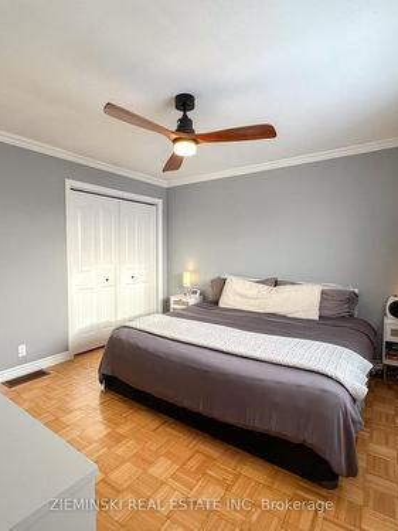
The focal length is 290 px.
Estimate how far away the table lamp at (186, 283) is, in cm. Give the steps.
Edge pixels: (186, 270), (186, 296)
Actual span: about 37.3 cm
Span in pixels = 296 - 270 = 26 px
Distance = focal length * actual span / span in pixels = 290 * 37.3 / 26 = 416.0 cm
